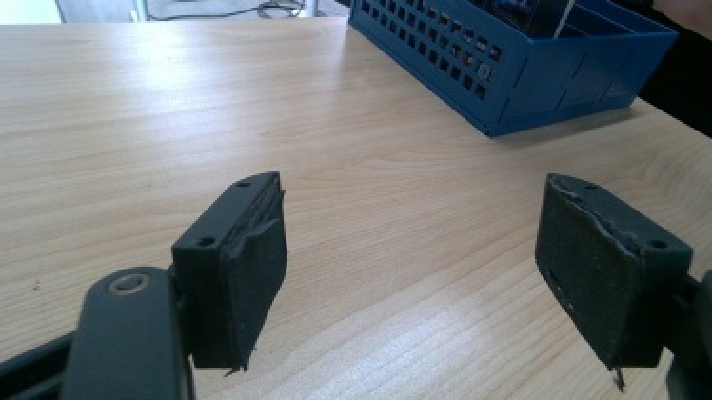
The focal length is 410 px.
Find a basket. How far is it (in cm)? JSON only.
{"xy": [514, 69], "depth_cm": 32.6}
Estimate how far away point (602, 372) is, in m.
0.21
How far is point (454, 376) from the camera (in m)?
0.20
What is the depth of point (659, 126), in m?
0.46
